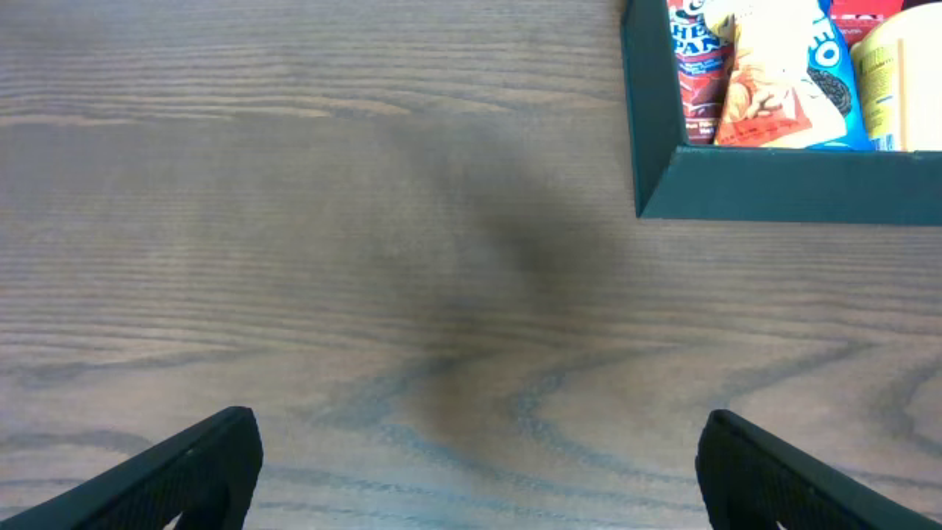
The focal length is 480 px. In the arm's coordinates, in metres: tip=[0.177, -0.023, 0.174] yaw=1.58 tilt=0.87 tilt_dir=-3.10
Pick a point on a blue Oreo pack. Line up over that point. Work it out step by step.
Blue Oreo pack: at (829, 53)
Where the gripper would land: (485, 460)
Gap right in the image ≈ 0.200 m
Gap up in the image ≈ 0.215 m
Image right, in the arm's axes = (cos(yaw), sin(yaw)) = (cos(1.58), sin(1.58)) = (-0.009, 1.000)
Image up, in the arm's axes = (-sin(yaw), cos(yaw)) = (-1.000, -0.009)
Move = gap right × image right + gap up × image up = 0.200 × (-0.009, 1.000) + 0.215 × (-1.000, -0.009) = (-0.217, 0.198) m
Target = tip + move = (0.177, -0.023) + (-0.217, 0.198) = (-0.040, 0.175) m
Distance to move = √((-0.217)² + 0.198²) = 0.294 m
Lined up before the move (within 0.02 m)? 0.294 ≥ 0.02, so no
